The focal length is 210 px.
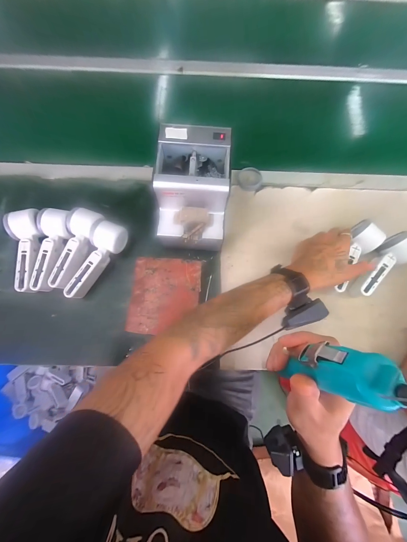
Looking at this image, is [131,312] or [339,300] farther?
[339,300]

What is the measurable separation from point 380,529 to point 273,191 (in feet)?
4.71

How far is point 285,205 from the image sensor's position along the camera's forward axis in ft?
1.58

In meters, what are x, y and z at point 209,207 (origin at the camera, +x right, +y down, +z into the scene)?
(0.011, -0.114, 0.379)

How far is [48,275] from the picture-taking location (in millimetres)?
391

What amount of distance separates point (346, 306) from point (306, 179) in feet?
0.97

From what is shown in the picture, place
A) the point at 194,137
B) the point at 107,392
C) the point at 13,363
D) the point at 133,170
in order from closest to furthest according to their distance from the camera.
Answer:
the point at 107,392, the point at 194,137, the point at 13,363, the point at 133,170

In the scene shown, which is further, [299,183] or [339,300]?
[299,183]

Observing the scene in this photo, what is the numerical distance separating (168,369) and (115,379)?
5.6cm

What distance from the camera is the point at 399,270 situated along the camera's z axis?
1.500 ft

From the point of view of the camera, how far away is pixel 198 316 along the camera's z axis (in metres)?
0.28

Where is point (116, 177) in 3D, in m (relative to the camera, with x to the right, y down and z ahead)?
(-0.194, -0.210, 0.474)

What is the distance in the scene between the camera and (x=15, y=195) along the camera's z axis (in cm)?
45.5

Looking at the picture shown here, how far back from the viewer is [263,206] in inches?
18.99

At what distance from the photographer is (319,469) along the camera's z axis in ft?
0.82

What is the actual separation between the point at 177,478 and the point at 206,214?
0.36 metres

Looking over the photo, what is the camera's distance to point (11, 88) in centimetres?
85.9

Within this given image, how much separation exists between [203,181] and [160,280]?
0.628ft

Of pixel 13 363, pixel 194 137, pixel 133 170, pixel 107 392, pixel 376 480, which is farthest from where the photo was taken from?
pixel 376 480

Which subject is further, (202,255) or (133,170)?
(133,170)

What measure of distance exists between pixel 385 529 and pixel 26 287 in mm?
1563

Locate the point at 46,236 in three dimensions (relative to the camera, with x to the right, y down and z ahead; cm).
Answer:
(-31.0, -6.8, 41.7)

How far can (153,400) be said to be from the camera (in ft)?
0.70
